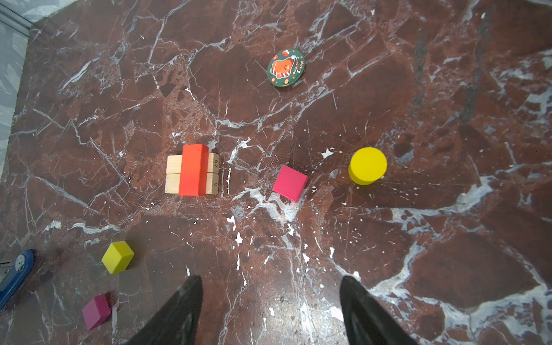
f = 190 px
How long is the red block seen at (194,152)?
approximately 6.0 centimetres

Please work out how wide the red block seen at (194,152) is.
approximately 3.2 centimetres

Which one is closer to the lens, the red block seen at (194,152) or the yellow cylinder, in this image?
the yellow cylinder

